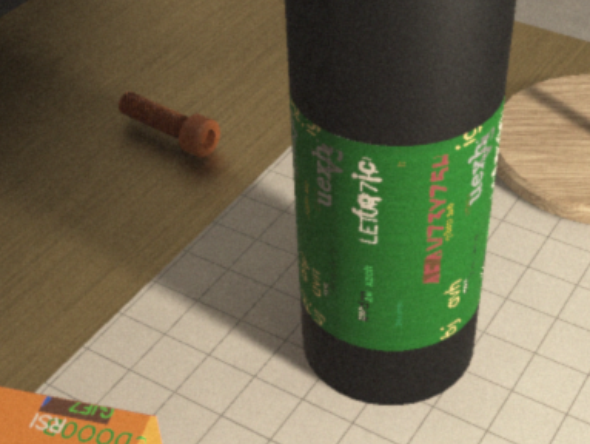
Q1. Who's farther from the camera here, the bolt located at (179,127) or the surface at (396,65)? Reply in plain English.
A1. the bolt located at (179,127)

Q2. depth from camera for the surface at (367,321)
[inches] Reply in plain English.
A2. 17.7 inches.

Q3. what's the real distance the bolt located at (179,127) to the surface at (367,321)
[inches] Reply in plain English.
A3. 9.4 inches

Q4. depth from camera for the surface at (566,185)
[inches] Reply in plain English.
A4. Roughly 22.9 inches from the viewpoint.

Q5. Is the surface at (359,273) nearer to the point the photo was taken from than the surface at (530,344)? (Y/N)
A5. Y

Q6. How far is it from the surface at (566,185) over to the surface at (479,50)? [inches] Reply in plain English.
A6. Straight line: 9.4 inches.

